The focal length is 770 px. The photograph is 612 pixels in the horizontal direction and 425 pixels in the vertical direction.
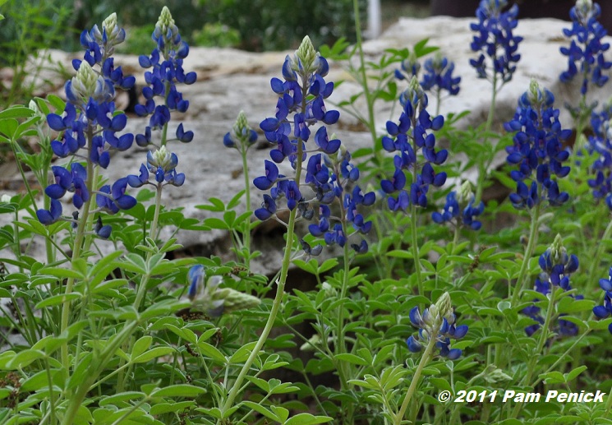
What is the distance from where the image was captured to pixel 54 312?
1.92 m

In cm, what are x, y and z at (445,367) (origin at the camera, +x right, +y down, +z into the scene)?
(34, 38, 188)

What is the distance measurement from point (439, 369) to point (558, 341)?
1115 mm

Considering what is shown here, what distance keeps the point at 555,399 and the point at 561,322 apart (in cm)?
41

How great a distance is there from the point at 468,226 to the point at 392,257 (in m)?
0.70

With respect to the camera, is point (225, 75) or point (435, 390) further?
point (225, 75)

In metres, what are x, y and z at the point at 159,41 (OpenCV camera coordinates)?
(-0.42, -0.49, 2.19)

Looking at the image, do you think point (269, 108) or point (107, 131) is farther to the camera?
point (269, 108)

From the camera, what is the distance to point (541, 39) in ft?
16.6

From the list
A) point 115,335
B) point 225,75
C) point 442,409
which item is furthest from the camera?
point 225,75

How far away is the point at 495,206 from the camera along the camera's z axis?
316cm

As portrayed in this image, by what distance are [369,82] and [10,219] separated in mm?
2463

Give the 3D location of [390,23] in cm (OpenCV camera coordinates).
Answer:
(141, -314, 1273)

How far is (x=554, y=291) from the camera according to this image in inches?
75.9

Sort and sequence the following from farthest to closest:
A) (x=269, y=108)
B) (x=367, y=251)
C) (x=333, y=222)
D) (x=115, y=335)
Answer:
(x=269, y=108) → (x=333, y=222) → (x=367, y=251) → (x=115, y=335)

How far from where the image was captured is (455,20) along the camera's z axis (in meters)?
5.81

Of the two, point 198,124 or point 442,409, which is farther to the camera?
point 198,124

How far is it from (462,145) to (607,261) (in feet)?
2.93

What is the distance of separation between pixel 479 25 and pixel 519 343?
1772 millimetres

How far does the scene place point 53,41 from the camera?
18.1 ft

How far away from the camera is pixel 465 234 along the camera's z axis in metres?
3.07

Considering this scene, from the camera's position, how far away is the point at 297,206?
1668 millimetres

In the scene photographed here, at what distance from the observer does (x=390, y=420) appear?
1774 mm
